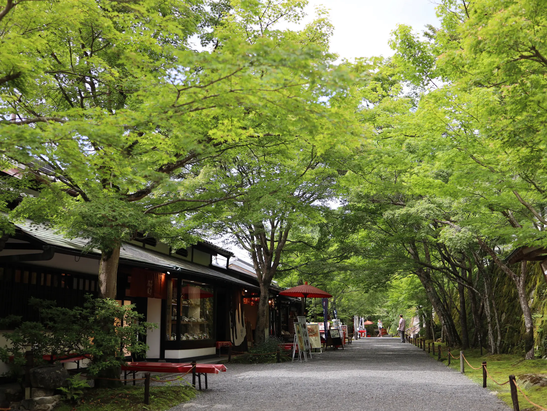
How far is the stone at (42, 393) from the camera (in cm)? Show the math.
Edges: (31, 393), (54, 393)
True span ≈ 37.7 cm
Apparent span = 54 - 31 = 23 px
Focal length ≈ 450 px
Distance from the camera = focal length * true span / apparent span = 450 * 37.7 / 23 = 737.6 cm
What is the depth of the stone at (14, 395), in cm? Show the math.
Edges: (5, 395), (22, 391)
True span ≈ 29.0 cm
Apparent span = sqrt((22 - 5)^2 + (395 - 391)^2) = 17 px
Distance from the camera = focal length * true span / apparent span = 450 * 29.0 / 17 = 767.6 cm
